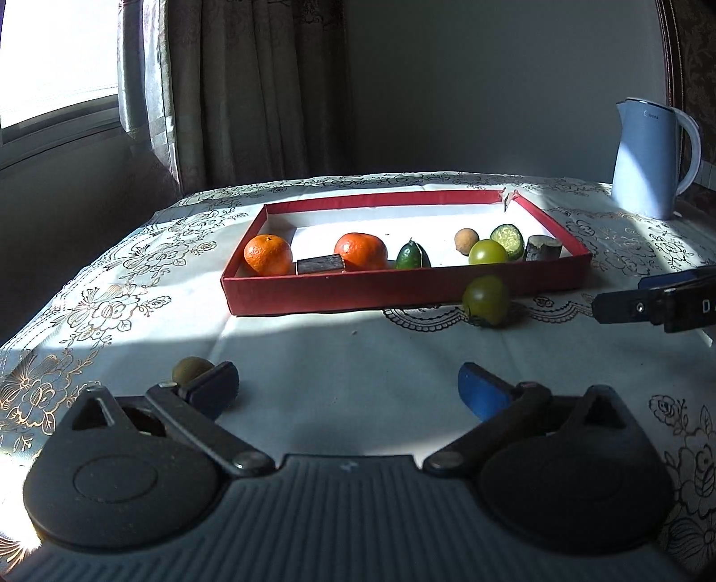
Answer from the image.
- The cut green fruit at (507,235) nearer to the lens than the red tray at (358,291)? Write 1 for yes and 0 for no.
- 0
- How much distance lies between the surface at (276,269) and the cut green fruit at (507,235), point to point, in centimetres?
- 20.8 centimetres
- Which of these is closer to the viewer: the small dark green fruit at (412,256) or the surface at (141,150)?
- The small dark green fruit at (412,256)
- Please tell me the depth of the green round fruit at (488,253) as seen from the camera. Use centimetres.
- 25.9 centimetres
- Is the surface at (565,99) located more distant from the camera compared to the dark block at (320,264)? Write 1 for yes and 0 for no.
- 1
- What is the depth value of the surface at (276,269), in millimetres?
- 276 millimetres
